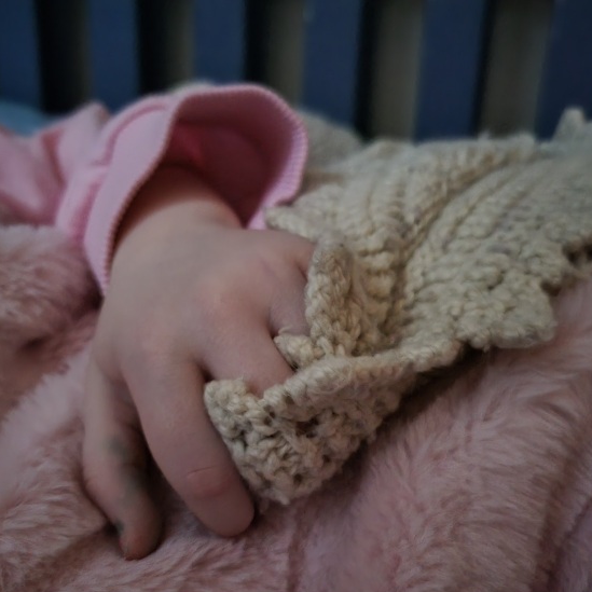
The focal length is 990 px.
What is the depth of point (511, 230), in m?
0.25
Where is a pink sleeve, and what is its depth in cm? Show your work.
Location: (194, 139)
Opposite edges: (63, 197), (300, 122)
Size in pixels = √((300 - 63)² + (197 - 122)²) = 249 px
True size ≈ 8.0 cm
Depth = focal length × true size / size in pixels = 990 × 8.0 / 249 = 31.8 cm
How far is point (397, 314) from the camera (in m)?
0.25
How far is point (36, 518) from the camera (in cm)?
22.6
